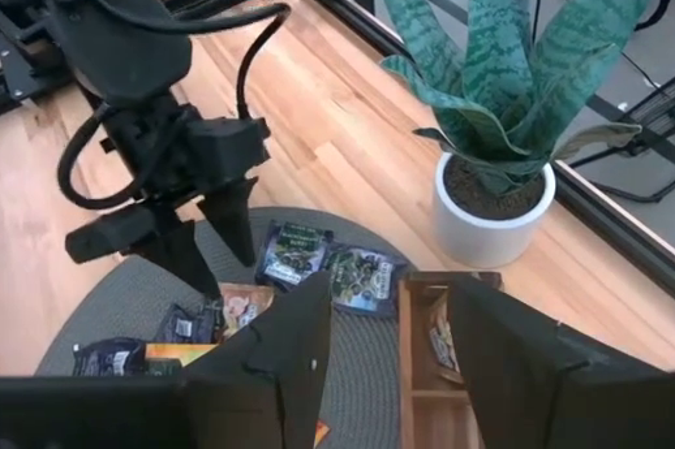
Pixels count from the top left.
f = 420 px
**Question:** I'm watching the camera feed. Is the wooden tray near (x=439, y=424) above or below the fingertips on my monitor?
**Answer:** below

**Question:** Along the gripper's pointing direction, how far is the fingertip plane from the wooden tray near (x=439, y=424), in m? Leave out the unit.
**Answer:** 0.137

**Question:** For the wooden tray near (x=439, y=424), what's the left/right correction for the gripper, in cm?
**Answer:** 5.2 to the right

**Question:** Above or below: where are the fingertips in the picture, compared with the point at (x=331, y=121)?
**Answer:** below

